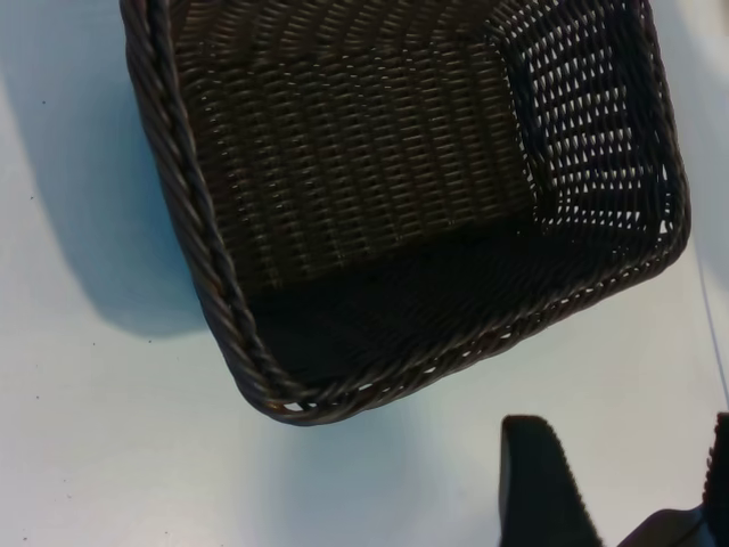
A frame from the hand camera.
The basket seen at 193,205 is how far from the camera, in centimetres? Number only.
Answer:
20.0
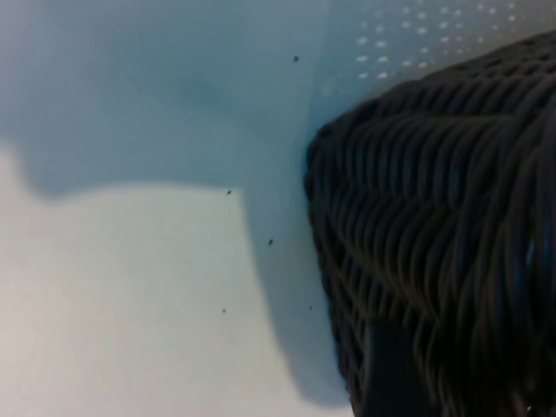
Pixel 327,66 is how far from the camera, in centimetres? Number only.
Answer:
15.8
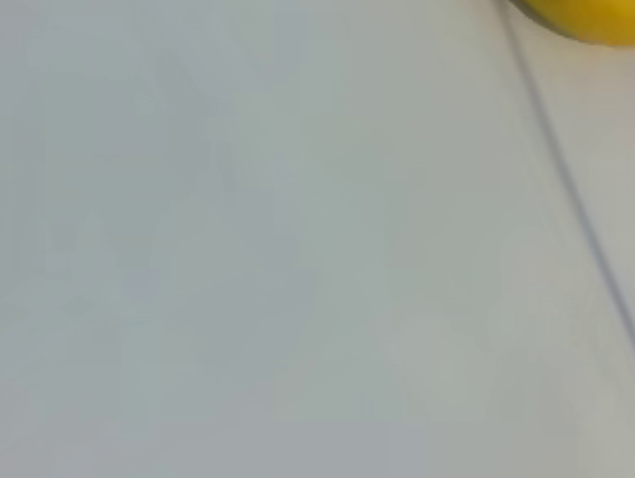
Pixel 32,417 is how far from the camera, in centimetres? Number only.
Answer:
31.1
